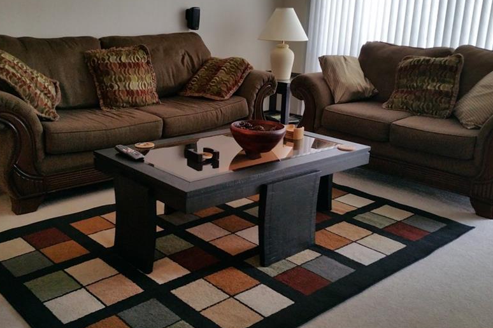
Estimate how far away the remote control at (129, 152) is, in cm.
243.0
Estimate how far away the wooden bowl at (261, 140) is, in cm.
255.5
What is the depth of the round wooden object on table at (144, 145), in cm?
265.0
